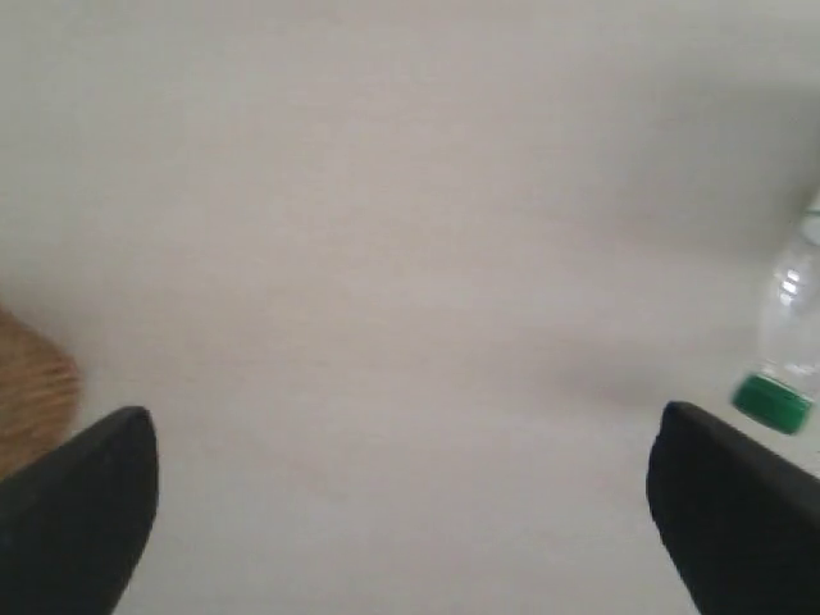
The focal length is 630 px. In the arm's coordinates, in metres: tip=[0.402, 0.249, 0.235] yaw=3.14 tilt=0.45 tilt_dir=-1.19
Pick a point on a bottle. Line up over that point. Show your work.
Bottle: at (784, 352)
Where the gripper would land: (472, 361)
Offset right in the image: about 0.162 m
Offset up in the image: about 0.009 m
Image right, in the arm's axes = (cos(yaw), sin(yaw)) = (cos(3.14), sin(3.14)) = (-1.000, 0.002)
Image up, in the arm's axes = (-sin(yaw), cos(yaw)) = (-0.002, -1.000)
Move = offset right * image right + offset up * image up = 0.162 * (-1.000, 0.002) + 0.009 * (-0.002, -1.000) = (-0.162, -0.009) m
New position = tip + move = (0.402, 0.249) + (-0.162, -0.009) = (0.240, 0.240) m
Distance to move = sqrt((-0.162)^2 + (-0.009)^2) = 0.162 m
Lined up to begin with (within 0.02 m)? 0.162 >= 0.02, so no
